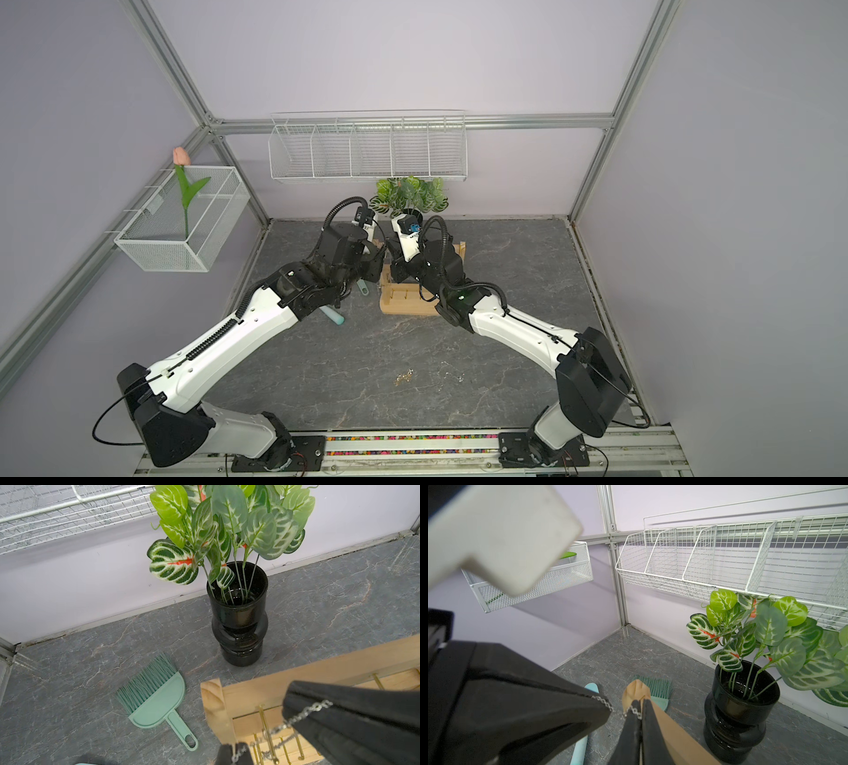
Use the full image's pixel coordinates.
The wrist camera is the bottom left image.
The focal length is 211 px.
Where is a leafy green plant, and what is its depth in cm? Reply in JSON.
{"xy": [233, 510], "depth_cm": 25.7}
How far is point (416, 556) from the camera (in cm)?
55.5
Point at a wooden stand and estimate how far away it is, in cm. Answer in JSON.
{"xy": [347, 660], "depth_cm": 14.0}
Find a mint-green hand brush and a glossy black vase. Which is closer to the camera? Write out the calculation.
Mint-green hand brush: at (158, 702), depth ≈ 41.2 cm
Glossy black vase: at (239, 627), depth ≈ 33.5 cm
Compare the depths: 33.5 < 41.2
Closer to the camera: glossy black vase
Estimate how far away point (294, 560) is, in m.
0.592
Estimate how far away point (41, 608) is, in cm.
50.4
